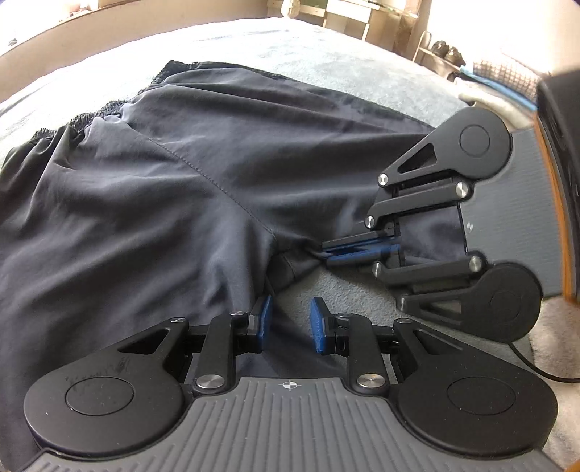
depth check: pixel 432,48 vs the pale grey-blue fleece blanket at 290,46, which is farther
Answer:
I'd go with pixel 432,48.
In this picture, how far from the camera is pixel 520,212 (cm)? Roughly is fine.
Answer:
10 cm.
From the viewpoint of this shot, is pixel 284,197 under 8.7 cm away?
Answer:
no
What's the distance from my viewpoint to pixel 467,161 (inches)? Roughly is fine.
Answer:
Pixel 467,161 sits about 5 in away.
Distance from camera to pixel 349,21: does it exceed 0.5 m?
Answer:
yes
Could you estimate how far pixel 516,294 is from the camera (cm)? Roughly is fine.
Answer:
10 cm or so.
